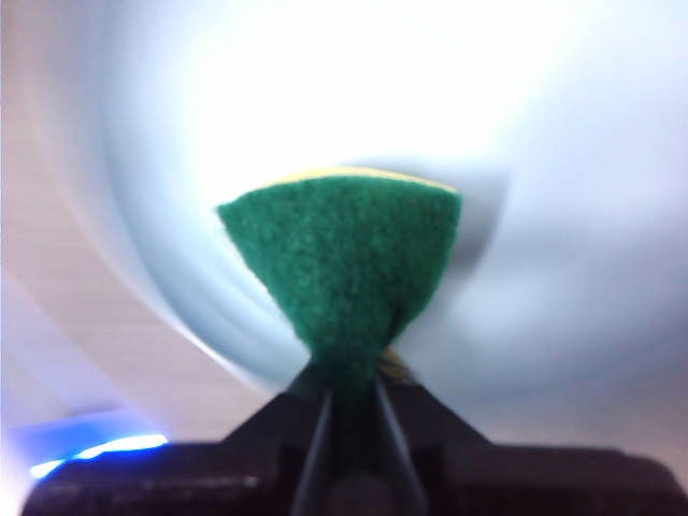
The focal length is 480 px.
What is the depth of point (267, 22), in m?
0.176
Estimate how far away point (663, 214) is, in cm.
17.5
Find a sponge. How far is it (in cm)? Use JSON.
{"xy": [347, 244], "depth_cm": 11.8}
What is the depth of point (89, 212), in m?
0.231
